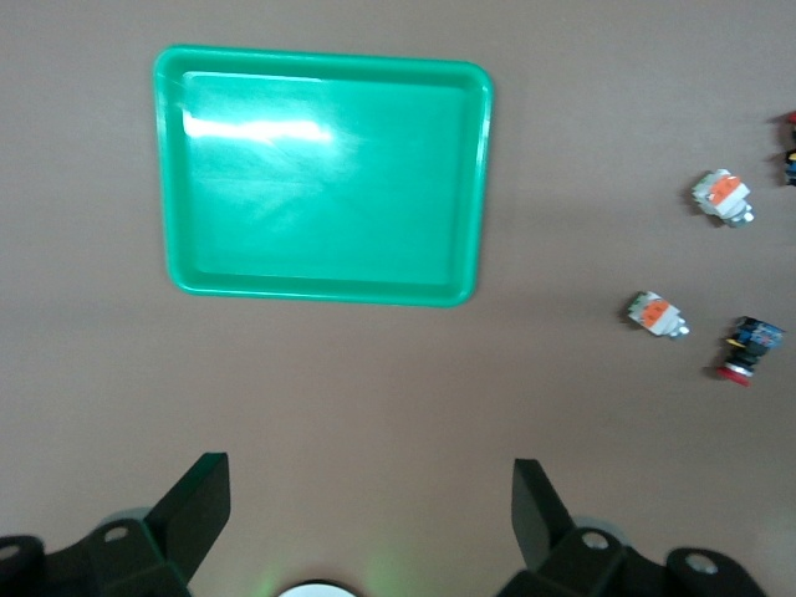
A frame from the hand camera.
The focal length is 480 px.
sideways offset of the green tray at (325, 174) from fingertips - 0.07 meters left.
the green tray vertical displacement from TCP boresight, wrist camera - 0.17 meters up.
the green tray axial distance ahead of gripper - 0.37 meters.
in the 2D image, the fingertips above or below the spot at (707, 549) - Above.
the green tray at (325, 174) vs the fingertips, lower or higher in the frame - Higher.
